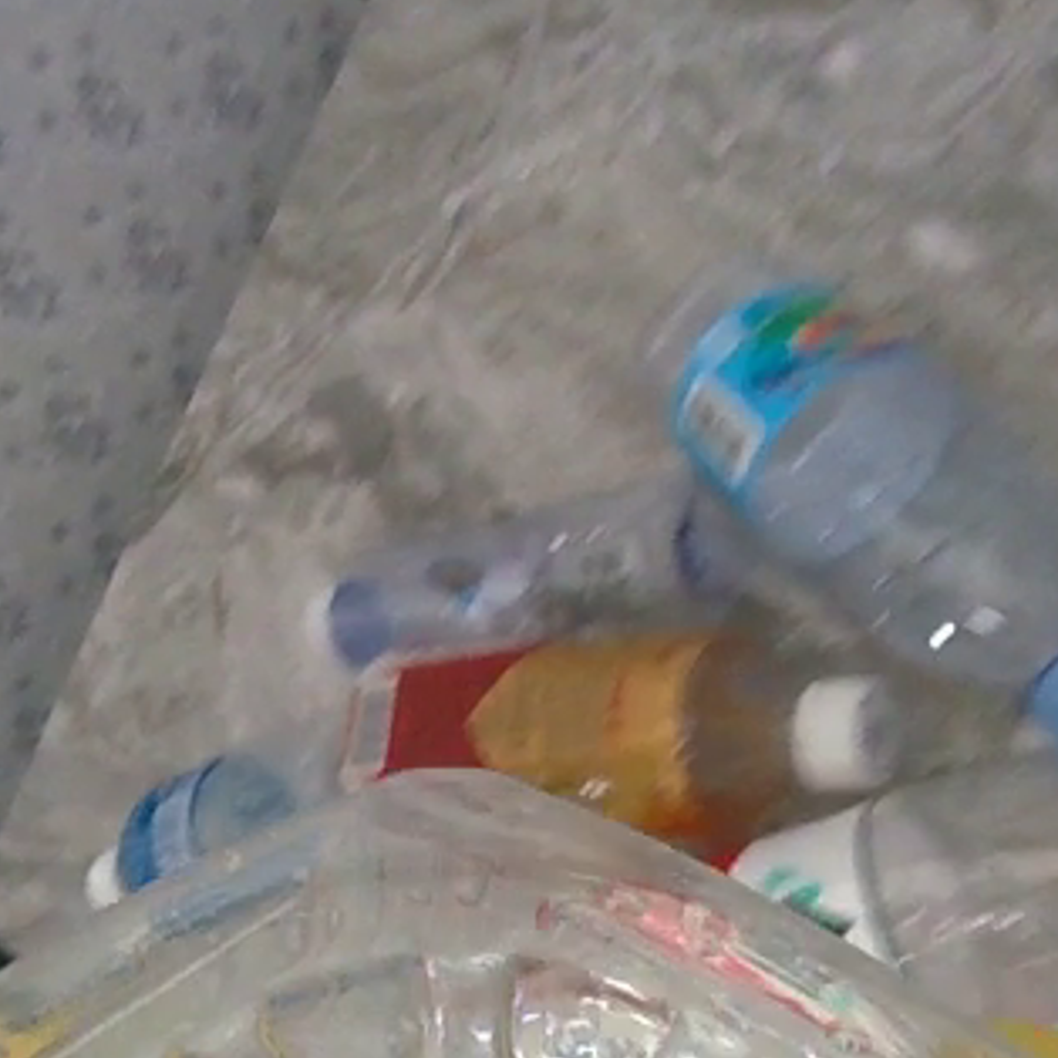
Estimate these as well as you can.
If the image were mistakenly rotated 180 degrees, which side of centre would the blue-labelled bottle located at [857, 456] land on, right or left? left
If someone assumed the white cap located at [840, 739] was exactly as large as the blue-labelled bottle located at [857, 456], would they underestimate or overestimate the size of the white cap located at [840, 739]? overestimate
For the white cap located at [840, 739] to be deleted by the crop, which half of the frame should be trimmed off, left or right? right
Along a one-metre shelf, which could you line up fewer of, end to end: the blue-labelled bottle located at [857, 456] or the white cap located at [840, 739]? the blue-labelled bottle
